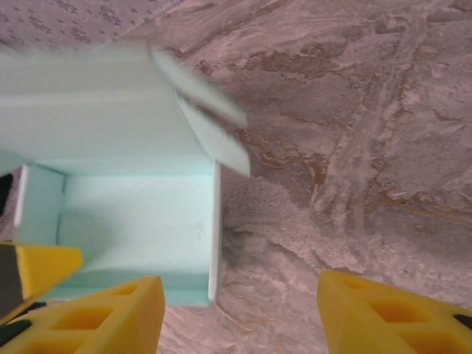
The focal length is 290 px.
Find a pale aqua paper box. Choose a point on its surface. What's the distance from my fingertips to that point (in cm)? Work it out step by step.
Where the fingertips would meet: at (240, 286), depth ≈ 9.3 cm
Pale aqua paper box: at (120, 158), depth ≈ 20.9 cm
Ahead = object depth - fingertip depth = 20.9 - 9.3 = 11.6 cm
Right of the fingertips ≈ -8.6 cm
Down from the fingertips ≈ -4.9 cm
Straight-line distance = sqrt(ahead^2 + right^2 + down^2) = sqrt(11.6^2 + (-8.6)^2 + (-4.9)^2) = 15.2 cm
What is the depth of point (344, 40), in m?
0.282
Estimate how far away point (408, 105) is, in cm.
22.6
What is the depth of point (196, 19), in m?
0.458
